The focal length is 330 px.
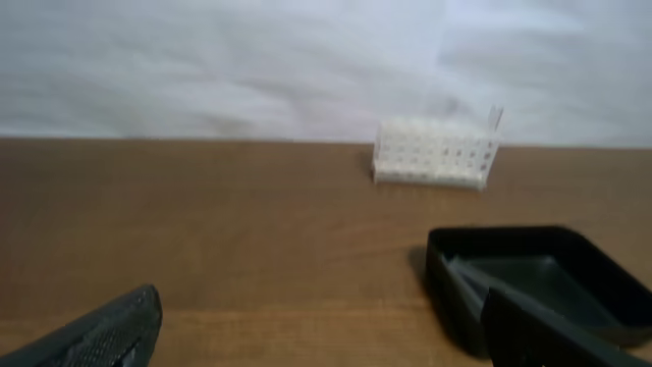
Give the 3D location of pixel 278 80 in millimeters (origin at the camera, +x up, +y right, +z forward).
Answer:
(184, -73, 581)

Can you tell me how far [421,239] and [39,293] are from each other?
40.7 cm

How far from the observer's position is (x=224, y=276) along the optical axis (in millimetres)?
339

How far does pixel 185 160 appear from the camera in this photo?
54.8cm

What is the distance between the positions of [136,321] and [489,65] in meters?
0.683

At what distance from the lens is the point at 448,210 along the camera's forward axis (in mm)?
475

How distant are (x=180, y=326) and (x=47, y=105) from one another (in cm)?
51.7

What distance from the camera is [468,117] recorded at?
654 mm

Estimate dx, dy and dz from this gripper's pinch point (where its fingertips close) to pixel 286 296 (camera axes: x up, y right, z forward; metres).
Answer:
(-0.074, -0.033, 0.227)

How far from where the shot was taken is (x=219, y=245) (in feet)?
1.247

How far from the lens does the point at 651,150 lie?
0.740m

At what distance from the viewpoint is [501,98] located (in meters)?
0.642

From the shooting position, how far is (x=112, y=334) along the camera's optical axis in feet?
0.250

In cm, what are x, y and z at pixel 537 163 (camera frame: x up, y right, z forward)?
(4.1, 42.2, 63.6)

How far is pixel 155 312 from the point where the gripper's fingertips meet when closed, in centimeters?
4.8

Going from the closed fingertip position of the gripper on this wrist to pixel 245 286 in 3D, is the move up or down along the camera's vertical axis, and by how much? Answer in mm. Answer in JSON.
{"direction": "down", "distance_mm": 67}

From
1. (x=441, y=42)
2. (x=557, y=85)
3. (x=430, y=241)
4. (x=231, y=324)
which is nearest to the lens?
(x=231, y=324)

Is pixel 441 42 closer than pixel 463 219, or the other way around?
pixel 463 219

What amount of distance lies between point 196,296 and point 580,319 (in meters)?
0.375

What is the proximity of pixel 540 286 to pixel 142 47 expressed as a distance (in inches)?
25.60

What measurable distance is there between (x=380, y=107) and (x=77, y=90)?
532 mm

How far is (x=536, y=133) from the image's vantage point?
693mm

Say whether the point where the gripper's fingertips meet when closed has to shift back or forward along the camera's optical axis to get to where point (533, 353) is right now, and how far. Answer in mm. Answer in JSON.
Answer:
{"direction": "back", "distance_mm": 23}

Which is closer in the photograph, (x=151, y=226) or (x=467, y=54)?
(x=151, y=226)

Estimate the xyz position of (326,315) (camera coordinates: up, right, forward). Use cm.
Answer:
(-12.2, 0.6, 30.7)

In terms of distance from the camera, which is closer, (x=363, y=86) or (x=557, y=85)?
(x=363, y=86)

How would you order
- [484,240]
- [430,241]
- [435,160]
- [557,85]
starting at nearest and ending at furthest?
[430,241]
[484,240]
[435,160]
[557,85]
